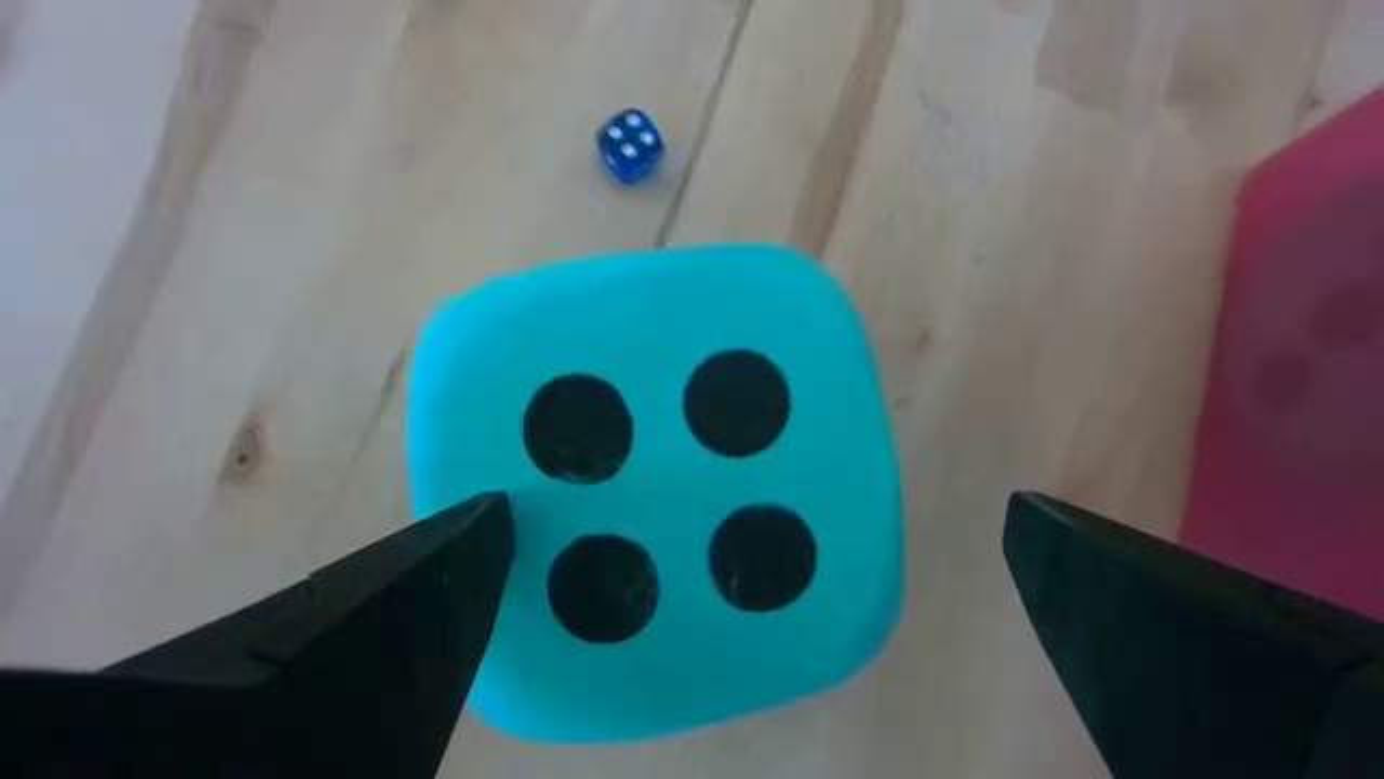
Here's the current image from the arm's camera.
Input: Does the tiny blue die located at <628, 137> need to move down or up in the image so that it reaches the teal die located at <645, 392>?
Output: down
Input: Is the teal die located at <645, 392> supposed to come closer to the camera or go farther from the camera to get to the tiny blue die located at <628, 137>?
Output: farther
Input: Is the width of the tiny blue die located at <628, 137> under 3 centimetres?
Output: yep
